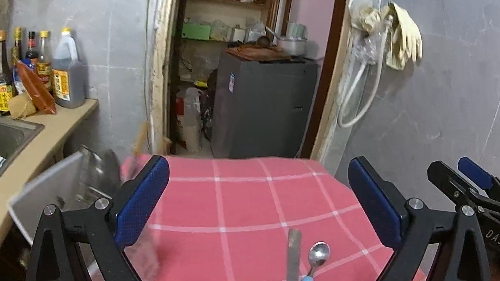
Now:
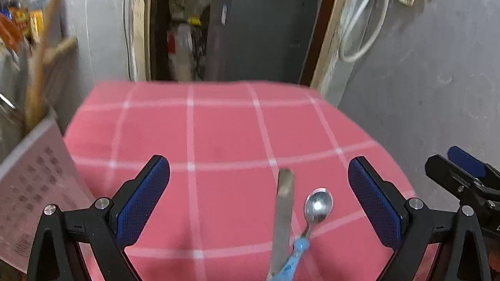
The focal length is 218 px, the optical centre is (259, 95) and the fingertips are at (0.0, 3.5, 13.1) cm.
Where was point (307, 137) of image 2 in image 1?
[311, 203]
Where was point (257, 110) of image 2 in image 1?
[270, 184]
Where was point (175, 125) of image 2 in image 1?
[206, 197]
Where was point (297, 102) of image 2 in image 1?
[302, 175]
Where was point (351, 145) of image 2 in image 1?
[345, 207]
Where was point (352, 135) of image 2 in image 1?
[346, 200]
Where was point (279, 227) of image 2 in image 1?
[290, 271]
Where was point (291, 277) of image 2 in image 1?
out of view
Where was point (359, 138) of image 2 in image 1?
[351, 202]
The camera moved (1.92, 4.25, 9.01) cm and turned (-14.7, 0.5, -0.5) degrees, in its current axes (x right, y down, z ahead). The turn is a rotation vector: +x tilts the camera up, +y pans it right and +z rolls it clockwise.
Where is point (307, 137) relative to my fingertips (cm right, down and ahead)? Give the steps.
In image 1: (311, 203)
Lens distortion: too large to triangulate
Depth: about 31.1 cm
Right of the camera: about 7.1 cm
Down from the camera: about 6.2 cm
Offset = (right, down, depth) - fingertips = (7.1, 6.2, 31.1) - (0.0, 3.5, 13.1) = (7.1, 2.7, 18.0) cm
If I closed now, would that point be between the fingertips? no
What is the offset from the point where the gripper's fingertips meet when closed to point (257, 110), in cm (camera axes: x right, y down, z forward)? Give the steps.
In image 1: (270, 184)
Lens distortion: too large to triangulate
Depth: about 33.5 cm
Right of the camera = (x - centre x) * depth / focal length = (257 - 259) * 33.5 / 218 = -0.3 cm
Down from the camera = (y - centre y) * depth / focal length = (110 - 95) * 33.5 / 218 = 2.3 cm
Offset = (right, down, depth) - fingertips = (-0.3, 2.3, 33.5) - (0.0, 3.5, 13.1) = (-0.3, -1.2, 20.4) cm
If I closed now, would that point be between the fingertips? no
